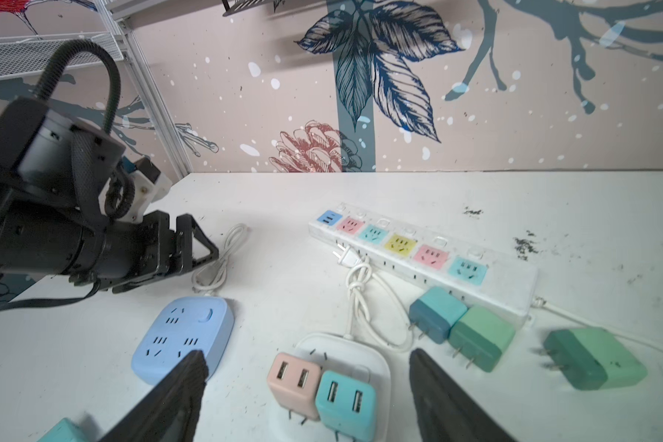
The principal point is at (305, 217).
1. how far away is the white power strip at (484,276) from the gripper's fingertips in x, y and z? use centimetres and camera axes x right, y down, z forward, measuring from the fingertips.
(20.4, 1.3, 19.1)
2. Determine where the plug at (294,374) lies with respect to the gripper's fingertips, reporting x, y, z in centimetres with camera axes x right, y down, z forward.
(-0.9, 6.3, 10.0)
